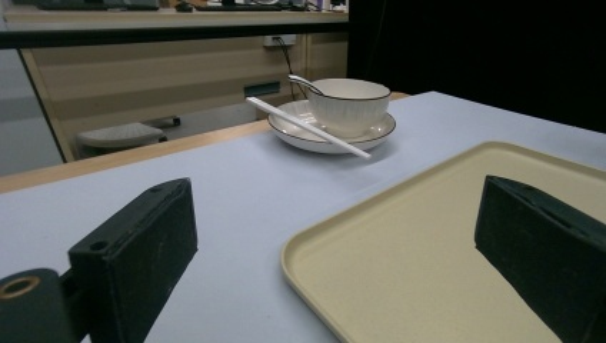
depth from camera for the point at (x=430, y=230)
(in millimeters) 269 millimeters
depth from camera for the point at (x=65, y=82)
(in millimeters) 1095 millimeters
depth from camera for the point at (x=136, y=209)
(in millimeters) 73 millimeters
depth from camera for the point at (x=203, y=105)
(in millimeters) 1431 millimeters
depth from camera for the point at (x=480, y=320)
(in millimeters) 194 millimeters
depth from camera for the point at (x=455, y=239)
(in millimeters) 260 millimeters
